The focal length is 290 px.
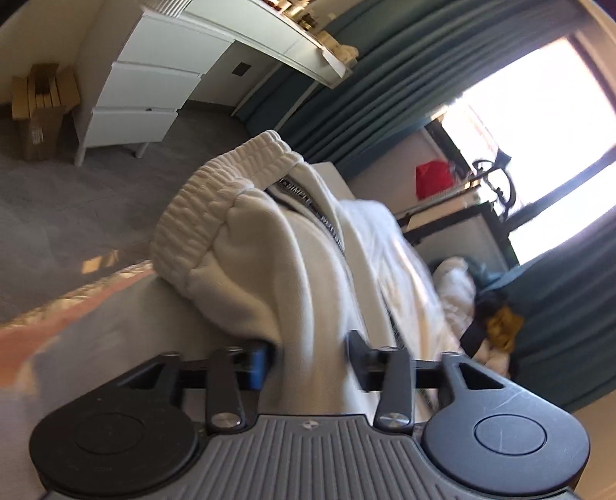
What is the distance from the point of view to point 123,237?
2.844 feet

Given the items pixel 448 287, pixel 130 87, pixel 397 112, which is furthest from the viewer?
pixel 397 112

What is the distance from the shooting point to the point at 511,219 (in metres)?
1.459

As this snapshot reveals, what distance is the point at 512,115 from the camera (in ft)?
4.142

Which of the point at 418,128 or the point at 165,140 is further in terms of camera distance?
the point at 418,128

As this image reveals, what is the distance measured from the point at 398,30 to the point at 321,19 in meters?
0.487

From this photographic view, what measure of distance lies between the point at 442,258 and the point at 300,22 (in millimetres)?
1407

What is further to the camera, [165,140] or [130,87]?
[165,140]

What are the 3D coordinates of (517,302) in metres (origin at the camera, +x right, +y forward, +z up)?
(1.174, 1.334, -0.195)

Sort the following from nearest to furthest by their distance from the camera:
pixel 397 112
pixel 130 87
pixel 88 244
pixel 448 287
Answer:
pixel 130 87 < pixel 88 244 < pixel 448 287 < pixel 397 112

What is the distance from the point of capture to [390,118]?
4.689 ft

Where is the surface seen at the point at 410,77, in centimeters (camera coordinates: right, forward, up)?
(55.5, 128.7, 106.0)

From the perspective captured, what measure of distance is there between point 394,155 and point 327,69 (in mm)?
638

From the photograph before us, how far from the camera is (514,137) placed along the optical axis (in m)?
1.316

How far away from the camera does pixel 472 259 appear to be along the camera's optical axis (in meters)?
1.399

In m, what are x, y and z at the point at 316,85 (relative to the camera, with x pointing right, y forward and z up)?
(0.031, 1.426, 1.046)

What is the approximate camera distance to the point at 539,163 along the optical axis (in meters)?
1.288

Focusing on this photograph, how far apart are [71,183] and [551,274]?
230.3 centimetres

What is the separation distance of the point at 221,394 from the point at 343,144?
173.6 centimetres

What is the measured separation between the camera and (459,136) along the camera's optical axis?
57.32 inches

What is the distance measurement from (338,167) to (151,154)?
1.052 m

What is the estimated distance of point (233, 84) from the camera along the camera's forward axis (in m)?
1.502

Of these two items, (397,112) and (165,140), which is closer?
(165,140)
